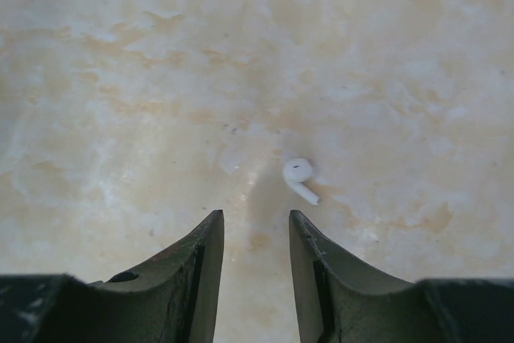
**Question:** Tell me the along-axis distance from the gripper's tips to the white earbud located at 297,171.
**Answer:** Roughly 47 millimetres.

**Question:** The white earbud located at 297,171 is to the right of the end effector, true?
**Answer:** Yes.

